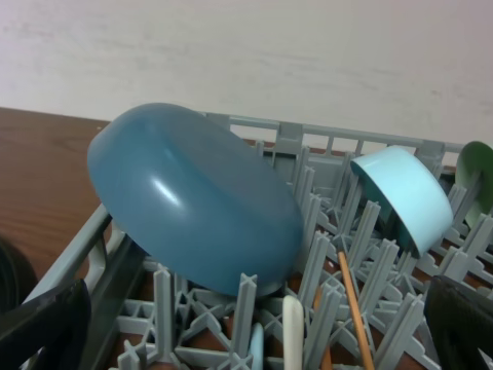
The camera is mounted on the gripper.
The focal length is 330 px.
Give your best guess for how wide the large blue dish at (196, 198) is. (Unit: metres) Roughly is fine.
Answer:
That'd be about 0.18 m.
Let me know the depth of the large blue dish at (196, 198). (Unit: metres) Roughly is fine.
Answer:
Somewhere near 0.21 m.
